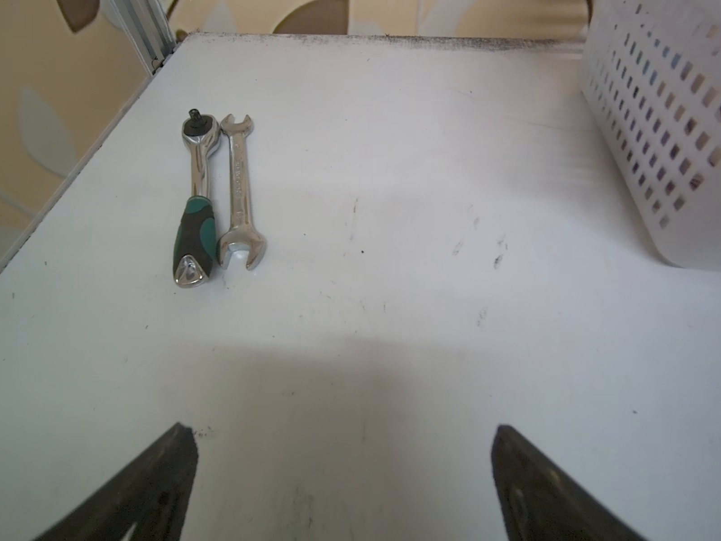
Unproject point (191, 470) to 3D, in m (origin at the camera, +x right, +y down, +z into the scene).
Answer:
(-0.053, 0.058, 0.091)

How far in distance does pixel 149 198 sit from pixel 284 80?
0.565ft

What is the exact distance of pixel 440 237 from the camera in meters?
0.201

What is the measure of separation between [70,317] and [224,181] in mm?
128

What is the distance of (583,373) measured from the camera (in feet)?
0.523

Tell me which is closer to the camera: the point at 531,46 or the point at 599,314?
the point at 599,314

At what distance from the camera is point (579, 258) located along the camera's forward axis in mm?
194

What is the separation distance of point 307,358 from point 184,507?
0.081 meters

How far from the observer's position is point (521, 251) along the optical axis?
19.6cm

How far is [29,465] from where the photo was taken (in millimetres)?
135

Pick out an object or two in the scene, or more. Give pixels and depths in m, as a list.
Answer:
- wrench (239,186): 0.215 m
- ratchet (194,201): 0.199 m

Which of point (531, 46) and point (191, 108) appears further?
point (531, 46)

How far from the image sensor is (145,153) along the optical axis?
24.9cm

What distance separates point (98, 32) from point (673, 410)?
0.493 metres

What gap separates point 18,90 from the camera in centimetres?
21.1

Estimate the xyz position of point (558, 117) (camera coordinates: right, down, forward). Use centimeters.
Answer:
(16.4, -12.0, 26.3)

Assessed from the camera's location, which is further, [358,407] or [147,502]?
[358,407]

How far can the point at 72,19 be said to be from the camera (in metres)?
0.251
